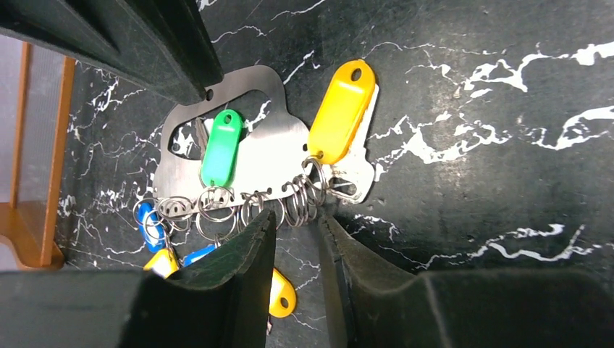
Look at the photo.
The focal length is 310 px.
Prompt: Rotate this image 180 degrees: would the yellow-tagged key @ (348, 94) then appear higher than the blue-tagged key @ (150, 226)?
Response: No

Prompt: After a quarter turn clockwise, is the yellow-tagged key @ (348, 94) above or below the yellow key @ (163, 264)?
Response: Below

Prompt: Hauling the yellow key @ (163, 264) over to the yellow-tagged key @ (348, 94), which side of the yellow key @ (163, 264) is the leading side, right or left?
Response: Right

